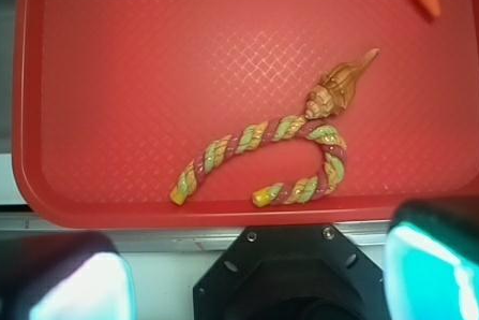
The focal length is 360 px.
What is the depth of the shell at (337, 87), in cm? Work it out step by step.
True span ≈ 7.4 cm
Edge pixels: (312, 118), (368, 51)
Span in the image = √((368 - 312)² + (118 - 51)²) = 87 px
Distance from the camera = focal length × true span / span in the image = 360 × 7.4 / 87 = 30.6 cm
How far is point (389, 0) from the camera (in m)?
0.302
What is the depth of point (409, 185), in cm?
28.8
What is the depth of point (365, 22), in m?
0.301
